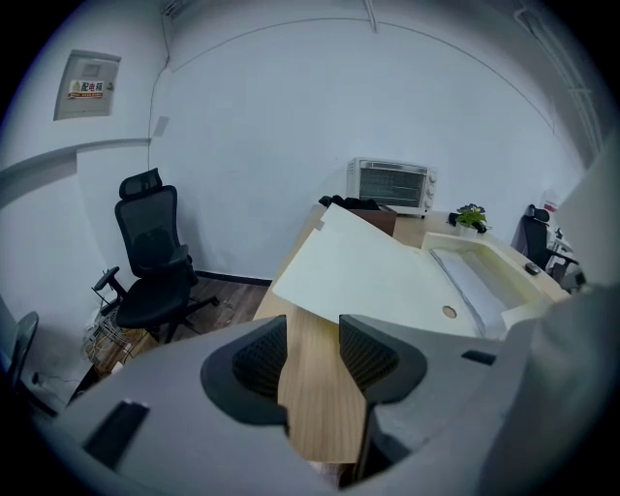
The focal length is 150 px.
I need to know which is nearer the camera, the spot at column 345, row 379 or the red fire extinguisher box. no red fire extinguisher box visible
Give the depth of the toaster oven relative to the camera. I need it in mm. about 607 millimetres
